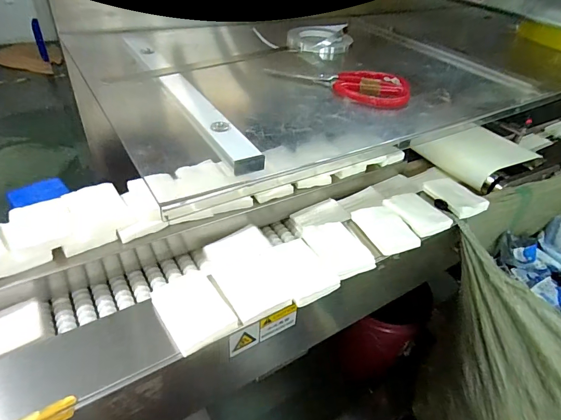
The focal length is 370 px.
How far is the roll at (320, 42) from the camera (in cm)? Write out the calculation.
Edge pixels: (286, 45), (353, 40)
Physical span across the view ≈ 11.6 cm
Span in pixels = √((353 − 286)² + (45 − 40)²) = 67 px
Depth = focal length × physical span ÷ span in pixels = 370 × 11.6 ÷ 67 = 64.1 cm
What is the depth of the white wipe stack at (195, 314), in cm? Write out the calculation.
Edge pixels: (177, 278), (212, 342)
Physical span across the view ≈ 9.3 cm
Span in pixels = √((212 − 177)² + (342 − 278)²) = 73 px
Depth = focal length × physical span ÷ span in pixels = 370 × 9.3 ÷ 73 = 47.1 cm
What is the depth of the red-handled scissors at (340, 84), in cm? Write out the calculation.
Edge pixels: (264, 70), (410, 89)
Physical span across the view ≈ 20.0 cm
Span in pixels = √((410 − 264)² + (89 − 70)²) = 147 px
Depth = focal length × physical span ÷ span in pixels = 370 × 20.0 ÷ 147 = 50.3 cm
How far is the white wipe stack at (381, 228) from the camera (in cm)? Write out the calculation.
Edge pixels: (351, 212), (420, 245)
Physical span across the view ≈ 12.8 cm
Span in pixels = √((420 − 351)² + (245 − 212)²) = 76 px
Depth = focal length × physical span ÷ span in pixels = 370 × 12.8 ÷ 76 = 62.3 cm
